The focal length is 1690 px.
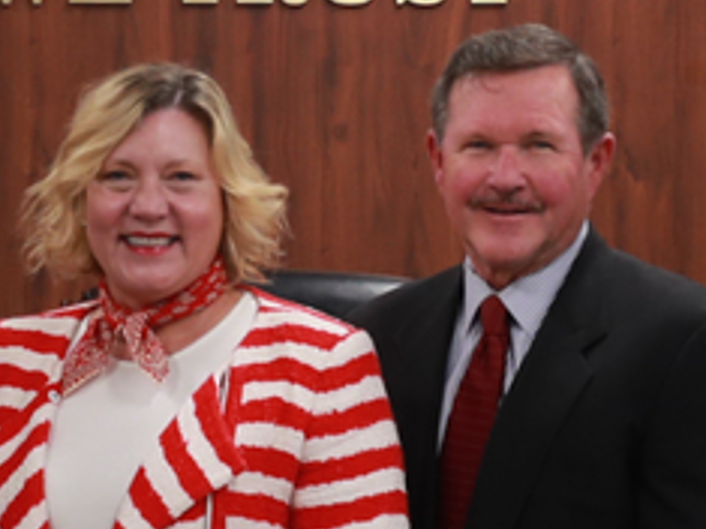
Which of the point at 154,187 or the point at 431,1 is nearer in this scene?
the point at 154,187

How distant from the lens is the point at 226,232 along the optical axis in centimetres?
210

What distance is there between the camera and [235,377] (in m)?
2.04

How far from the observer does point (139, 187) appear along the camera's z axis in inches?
80.2

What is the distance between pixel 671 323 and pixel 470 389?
0.88 ft

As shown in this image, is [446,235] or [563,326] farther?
[446,235]

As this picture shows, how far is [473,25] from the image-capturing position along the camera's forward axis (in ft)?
16.6

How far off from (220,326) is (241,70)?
2.94 metres

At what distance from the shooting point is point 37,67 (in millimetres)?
4874

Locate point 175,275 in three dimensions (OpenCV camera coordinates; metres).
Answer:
(-0.21, 0.01, 2.05)

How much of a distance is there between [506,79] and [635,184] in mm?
2980

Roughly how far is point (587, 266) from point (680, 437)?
0.28 metres

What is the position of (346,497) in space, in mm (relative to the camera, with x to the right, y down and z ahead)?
(-8, 272, 1996)

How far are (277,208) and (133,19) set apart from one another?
2.91 metres

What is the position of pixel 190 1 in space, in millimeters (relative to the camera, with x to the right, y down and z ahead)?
(-469, -765, 4920)

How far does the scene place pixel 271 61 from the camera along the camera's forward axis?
498 cm

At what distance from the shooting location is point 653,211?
518cm

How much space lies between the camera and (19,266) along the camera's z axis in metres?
4.91

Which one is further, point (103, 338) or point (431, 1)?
point (431, 1)

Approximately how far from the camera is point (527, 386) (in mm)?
2208

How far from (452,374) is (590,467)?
25 cm
